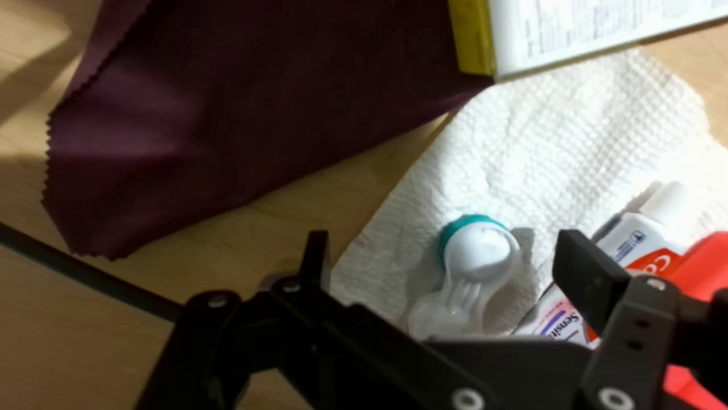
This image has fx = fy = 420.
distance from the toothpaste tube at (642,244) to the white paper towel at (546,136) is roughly 5.8 cm
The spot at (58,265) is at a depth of 16.7 cm.
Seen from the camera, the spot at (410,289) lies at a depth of 18.2 cm.
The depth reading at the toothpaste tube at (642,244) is 16.6 cm.
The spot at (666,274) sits 16.9 cm from the camera.
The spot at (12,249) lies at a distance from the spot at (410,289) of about 16.0 cm.
